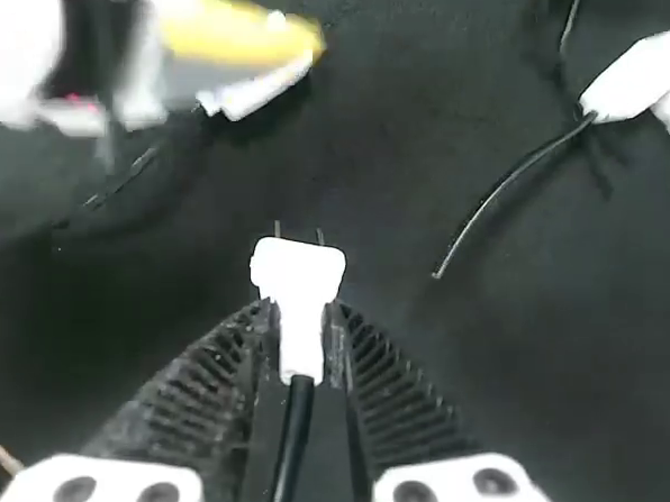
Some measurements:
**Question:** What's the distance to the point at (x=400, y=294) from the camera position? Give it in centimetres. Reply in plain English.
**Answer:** From where the picture was taken, the point at (x=400, y=294) is about 27.2 centimetres away.

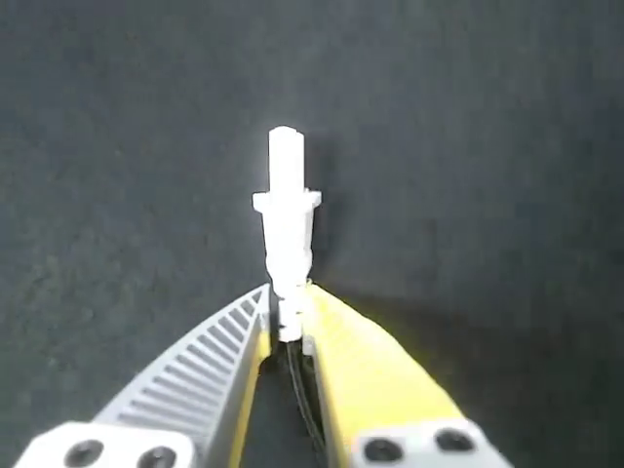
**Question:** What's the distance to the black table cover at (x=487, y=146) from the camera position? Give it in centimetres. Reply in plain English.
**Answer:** From where the picture was taken, the black table cover at (x=487, y=146) is about 11.6 centimetres away.

